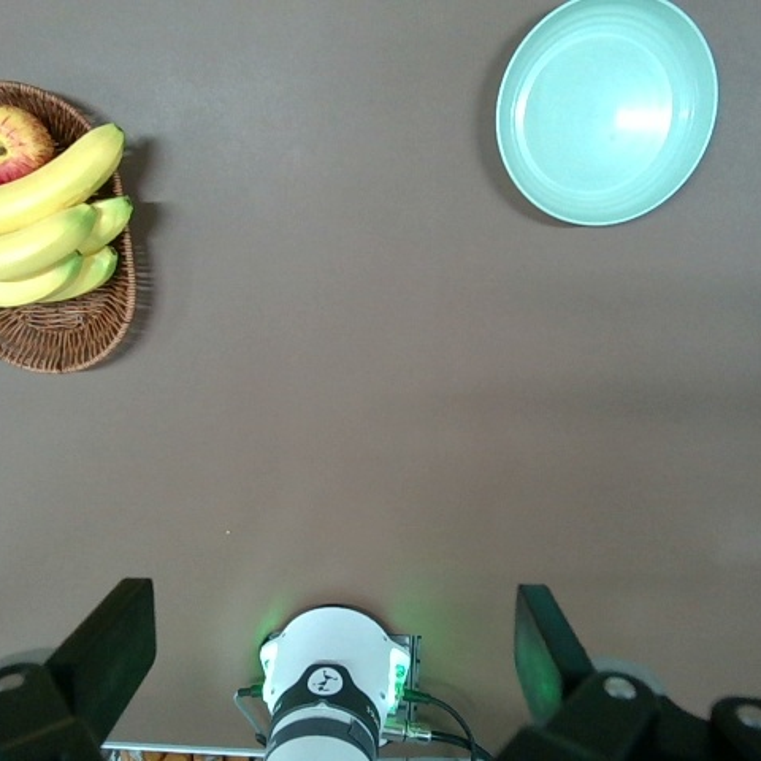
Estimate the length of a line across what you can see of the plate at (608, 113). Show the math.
True span: about 20.1 cm
Edge pixels: (495, 113), (717, 113)
Apparent span = 717 - 495 = 222 px
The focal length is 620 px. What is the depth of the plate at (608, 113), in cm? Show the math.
Depth = focal length * true span / apparent span = 620 * 20.1 / 222 = 56.1 cm
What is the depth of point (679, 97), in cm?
56.3
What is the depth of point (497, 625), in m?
0.76
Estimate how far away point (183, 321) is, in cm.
65.8
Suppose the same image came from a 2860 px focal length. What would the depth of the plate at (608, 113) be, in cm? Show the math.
Depth = focal length * true span / apparent span = 2860 * 20.1 / 222 = 258.9 cm
